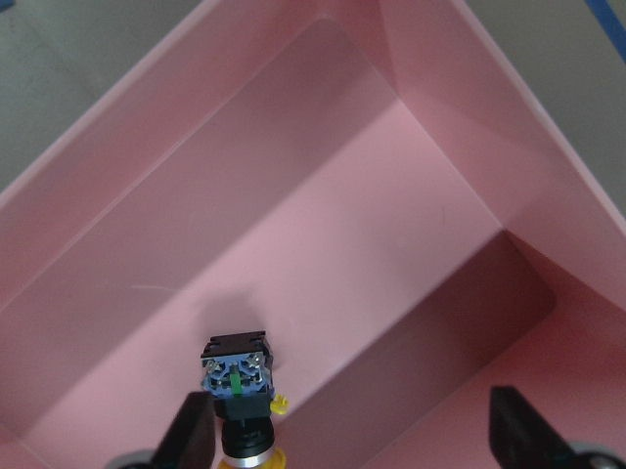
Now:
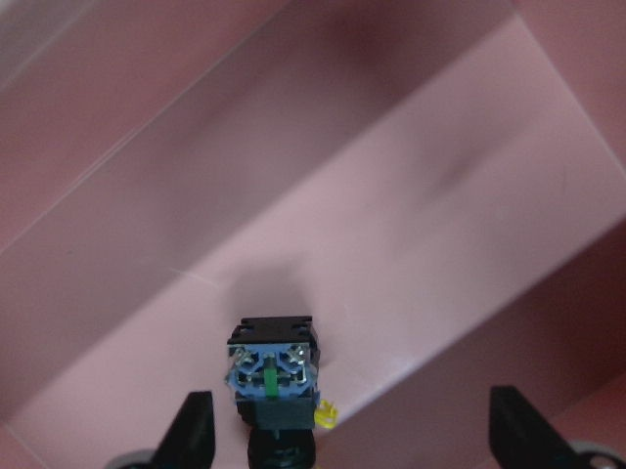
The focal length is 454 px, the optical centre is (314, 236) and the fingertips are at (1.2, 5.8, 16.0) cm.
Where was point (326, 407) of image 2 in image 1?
[279, 399]
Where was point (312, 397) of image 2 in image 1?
[267, 392]
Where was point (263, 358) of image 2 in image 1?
[229, 366]
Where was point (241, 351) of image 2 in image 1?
[211, 362]
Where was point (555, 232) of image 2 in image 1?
[441, 253]
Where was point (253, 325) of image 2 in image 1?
[220, 342]
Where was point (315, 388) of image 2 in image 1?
[270, 385]
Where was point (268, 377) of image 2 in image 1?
[233, 380]
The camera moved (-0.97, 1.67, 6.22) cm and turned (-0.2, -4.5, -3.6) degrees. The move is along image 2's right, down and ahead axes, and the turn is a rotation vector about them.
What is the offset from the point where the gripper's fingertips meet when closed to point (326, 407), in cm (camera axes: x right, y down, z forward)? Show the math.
Match in image 1: (279, 399)
Lens distortion: small
Corrected for the turn = (279, 399) rotated by (0.2, 4.5, 3.6) degrees = (305, 395)
Disparity in x = 305 - 326 = -21 px
Pixels from centre = 305 - 314 = -9 px
Depth = (focal length × move right - pixels from centre × move ahead) / disparity = (454 × (-0.97) - (-9) × 6.22) / (-21) = (-440.38 - (-55.98)) / (-21) = -384.4 / (-21) = 18.3 cm
Right of the camera = (x - centre x) × depth / focal length = (326 - 314) × 18.3 / 454 = 0.5 cm
Down from the camera = (y - centre y) × depth / focal length = (407 - 236) × 18.3 / 454 = 6.9 cm
From the fingertips = (right, down, depth) - fingertips = (0.5, 6.9, 18.3) - (1.2, 5.8, 16.0) = (-0.7, 1.1, 2.3) cm
Would the fingertips close on that exact spot? no
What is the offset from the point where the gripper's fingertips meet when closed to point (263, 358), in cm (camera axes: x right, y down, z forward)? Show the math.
Match in image 1: (229, 366)
Lens distortion: small
Corrected for the turn = (229, 366) rotated by (0.2, 4.5, 3.6) degrees = (258, 358)
Disparity in x = 258 - 263 = -5 px, too small to triangulate
Depth ≈ 17.7 cm
Right of the camera = (x - centre x) × depth / focal length = (263 - 314) × 17.7 / 454 = -2.0 cm
Down from the camera = (y - centre y) × depth / focal length = (358 - 236) × 17.7 / 454 = 4.8 cm
From the fingertips = (right, down, depth) - fingertips = (-2.0, 4.8, 17.7) - (1.2, 5.8, 16.0) = (-3.2, -1.0, 1.7) cm
Would the fingertips close on that exact spot? no
